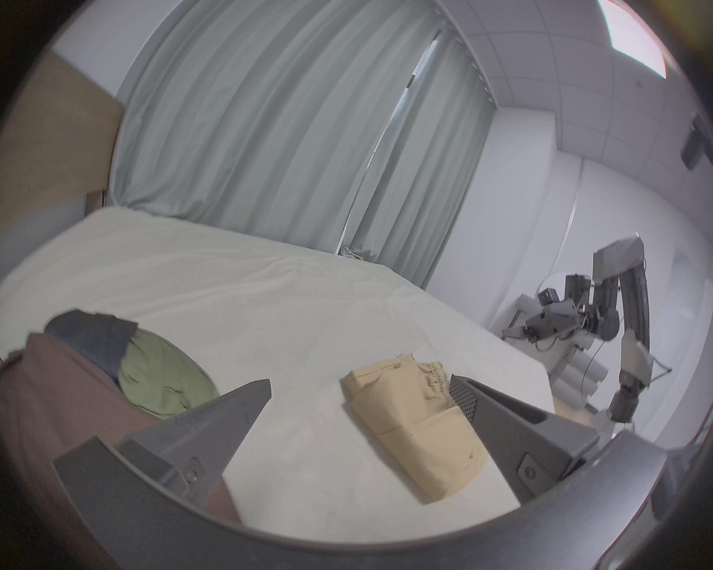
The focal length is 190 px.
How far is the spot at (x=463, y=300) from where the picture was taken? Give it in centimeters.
196.7 centimeters.
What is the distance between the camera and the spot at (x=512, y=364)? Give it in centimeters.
65.5 centimeters.
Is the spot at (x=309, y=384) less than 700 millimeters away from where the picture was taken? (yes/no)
Yes.
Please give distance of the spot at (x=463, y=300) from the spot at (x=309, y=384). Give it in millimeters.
2106 millimeters.
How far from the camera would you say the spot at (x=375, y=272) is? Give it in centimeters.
131.0 centimeters.
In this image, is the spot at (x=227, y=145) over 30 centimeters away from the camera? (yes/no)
Yes.
